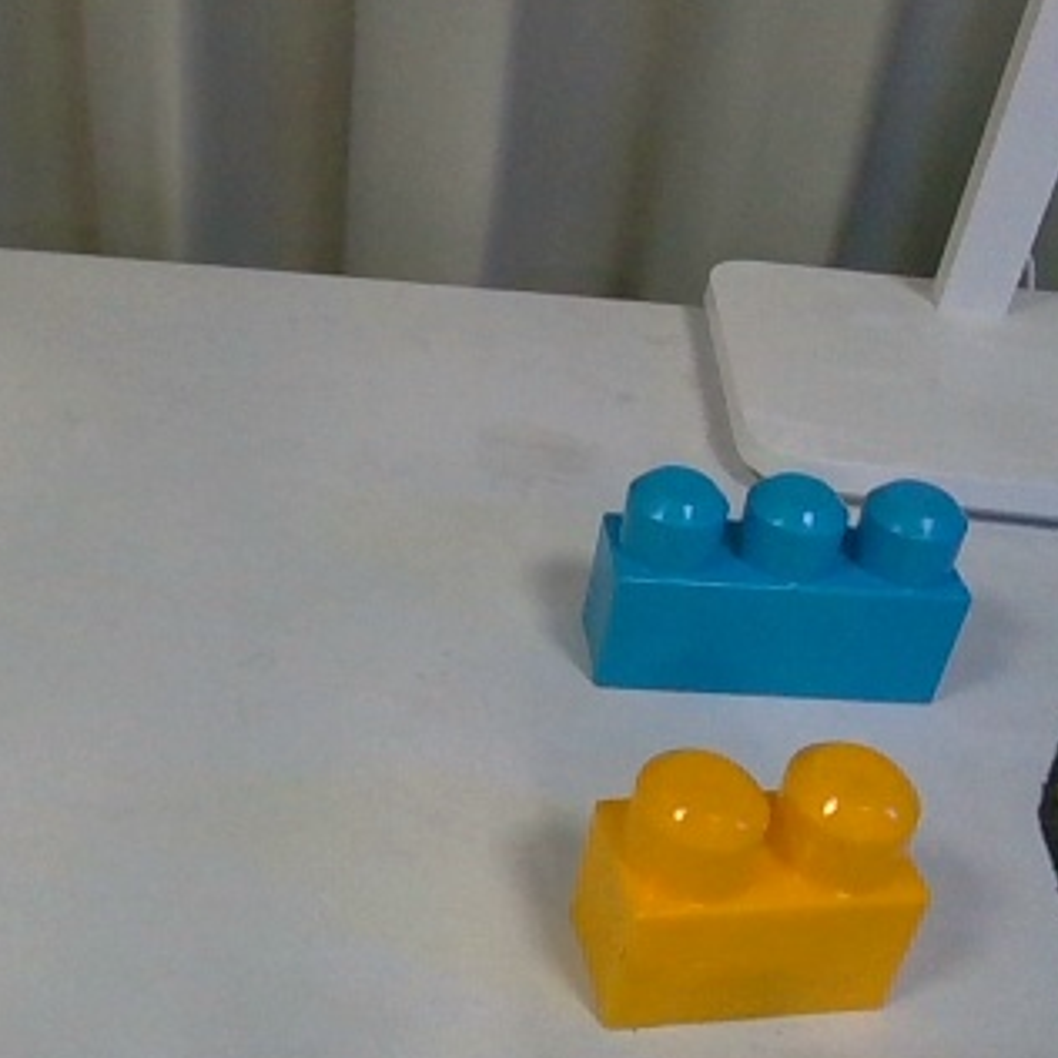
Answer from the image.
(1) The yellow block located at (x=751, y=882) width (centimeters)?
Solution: 7.1 cm
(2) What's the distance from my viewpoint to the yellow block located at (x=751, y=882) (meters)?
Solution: 0.267 m
